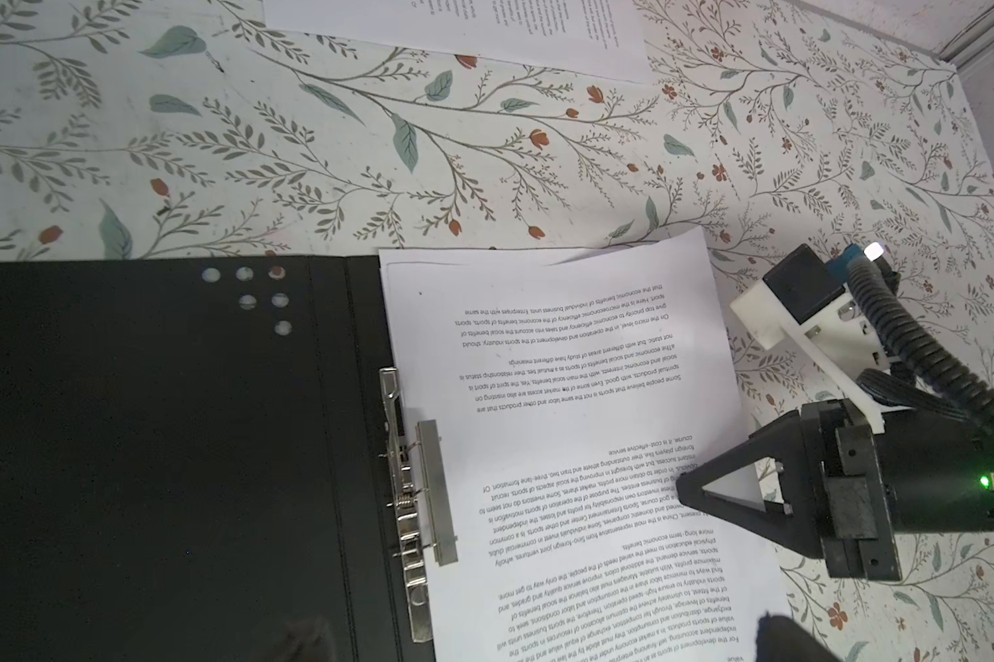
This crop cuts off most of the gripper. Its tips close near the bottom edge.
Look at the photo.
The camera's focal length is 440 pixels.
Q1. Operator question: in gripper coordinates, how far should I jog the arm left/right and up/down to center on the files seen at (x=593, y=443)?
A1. right: 2.9cm, down: 6.9cm

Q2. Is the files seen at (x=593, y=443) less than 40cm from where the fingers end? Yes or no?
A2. yes

